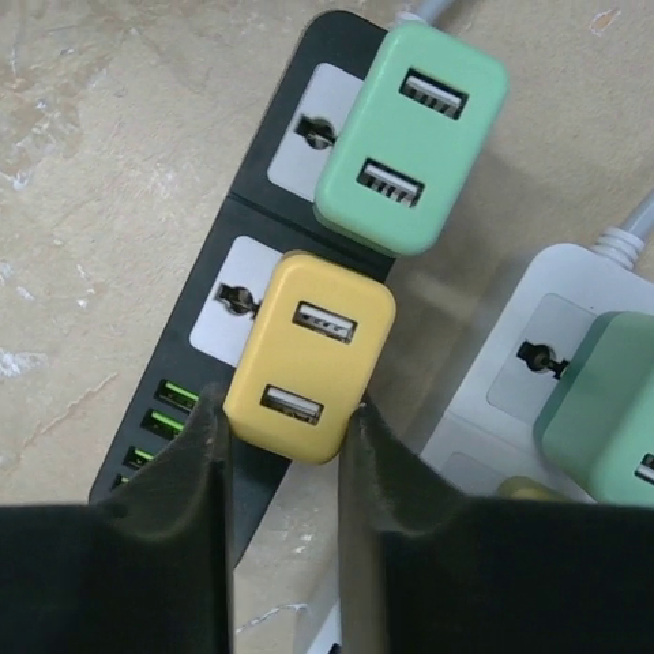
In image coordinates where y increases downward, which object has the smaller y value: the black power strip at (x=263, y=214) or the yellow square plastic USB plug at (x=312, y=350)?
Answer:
the black power strip
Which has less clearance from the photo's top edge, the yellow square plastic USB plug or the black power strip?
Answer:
the black power strip
